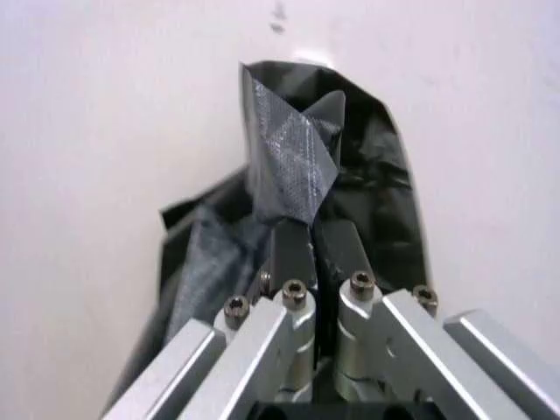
Looking at pixel (63, 294) and the garbage bag at (290, 165), the camera sits closer to the garbage bag at (290, 165).
The camera is separated from pixel (28, 378) by 45.3 cm.
Pixel (490, 190) lies at roughly 33.6 cm from the camera.
From where the picture was taken, pixel (215, 20) is about 37.6 cm away.
Comparing pixel (542, 140) with pixel (43, 199), the nearer to the camera is pixel (542, 140).
From the viewpoint of this photo, pixel (191, 116) is 38.9 cm away.
Pixel (215, 20) and pixel (43, 199) are 33.3 cm apart.
